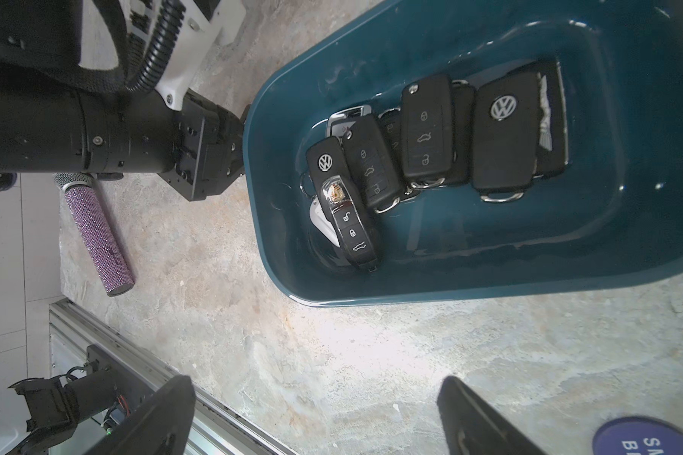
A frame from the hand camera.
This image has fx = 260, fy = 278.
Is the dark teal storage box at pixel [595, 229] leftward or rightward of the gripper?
My answer: right.
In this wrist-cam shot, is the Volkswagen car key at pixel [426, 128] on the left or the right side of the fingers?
Easy: right.
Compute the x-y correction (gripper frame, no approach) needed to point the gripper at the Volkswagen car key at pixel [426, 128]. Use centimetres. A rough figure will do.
Move 8 cm right and 7 cm up.
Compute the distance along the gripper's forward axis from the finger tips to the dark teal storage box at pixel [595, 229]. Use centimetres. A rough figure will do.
Looks like 8 cm.
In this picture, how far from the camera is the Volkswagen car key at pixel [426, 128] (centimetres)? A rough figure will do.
It's roughly 18 cm from the lens.
